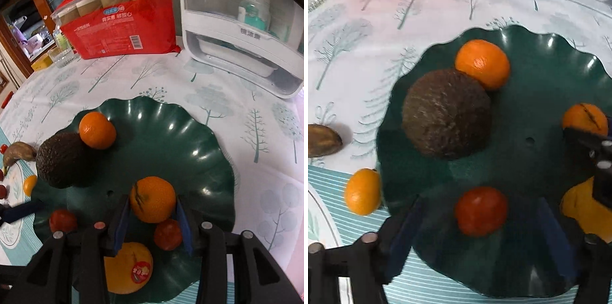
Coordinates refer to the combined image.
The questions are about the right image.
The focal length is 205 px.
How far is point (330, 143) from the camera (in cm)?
14.1
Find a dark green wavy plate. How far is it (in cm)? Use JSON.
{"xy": [546, 60], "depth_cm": 18.6}
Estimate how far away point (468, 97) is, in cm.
11.8
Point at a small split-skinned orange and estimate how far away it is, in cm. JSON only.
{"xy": [585, 117], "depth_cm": 14.0}
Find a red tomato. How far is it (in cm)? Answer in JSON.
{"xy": [481, 210], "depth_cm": 12.1}
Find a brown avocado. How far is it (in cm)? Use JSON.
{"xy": [446, 115], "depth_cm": 11.3}
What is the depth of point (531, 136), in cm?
16.5
